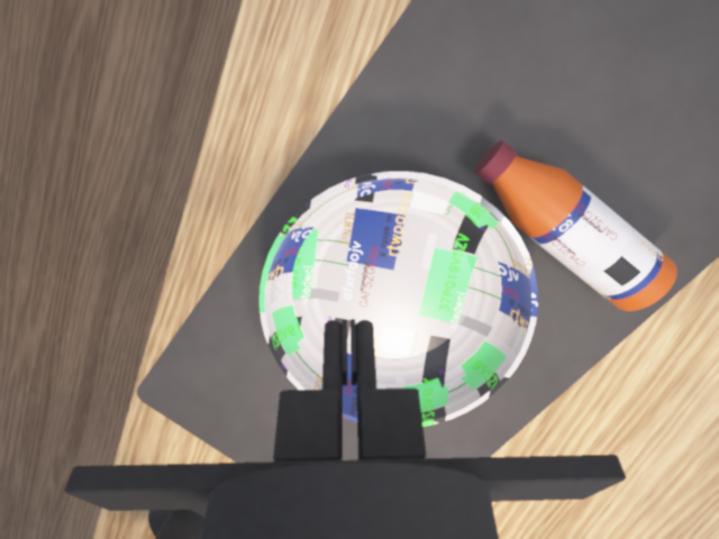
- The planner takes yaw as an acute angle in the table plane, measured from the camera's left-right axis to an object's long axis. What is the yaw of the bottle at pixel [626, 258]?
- 37 degrees
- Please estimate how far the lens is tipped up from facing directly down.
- 18 degrees
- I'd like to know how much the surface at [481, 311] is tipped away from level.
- 34 degrees
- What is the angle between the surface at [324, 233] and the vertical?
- 54 degrees
